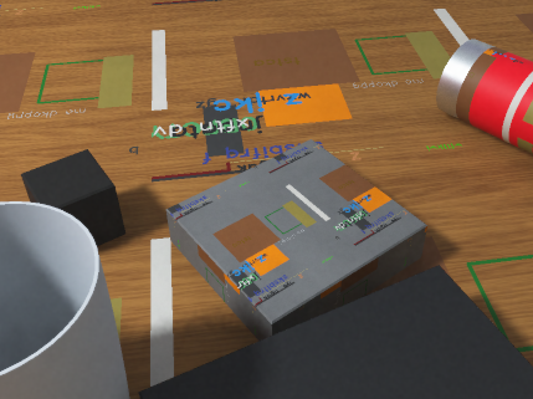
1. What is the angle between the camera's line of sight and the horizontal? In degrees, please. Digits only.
43
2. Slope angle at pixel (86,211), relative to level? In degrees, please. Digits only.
90
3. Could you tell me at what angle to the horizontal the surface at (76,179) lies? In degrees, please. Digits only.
0
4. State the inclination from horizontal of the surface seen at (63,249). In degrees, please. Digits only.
89
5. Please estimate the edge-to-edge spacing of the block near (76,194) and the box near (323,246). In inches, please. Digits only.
1.0
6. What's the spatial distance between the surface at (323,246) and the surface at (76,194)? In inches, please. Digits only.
4.9
